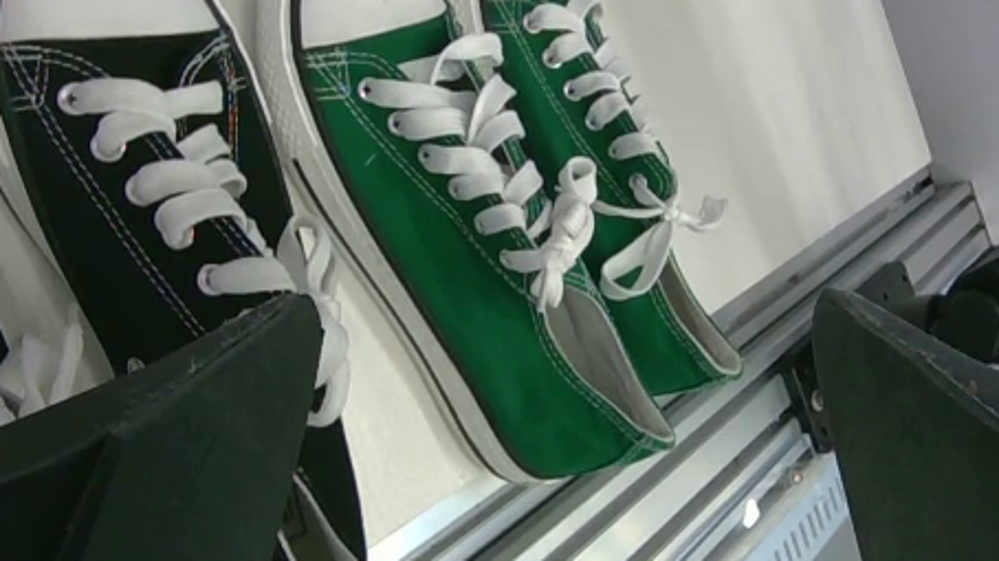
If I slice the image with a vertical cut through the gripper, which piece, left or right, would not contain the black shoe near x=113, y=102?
right

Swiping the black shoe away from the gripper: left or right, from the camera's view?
left

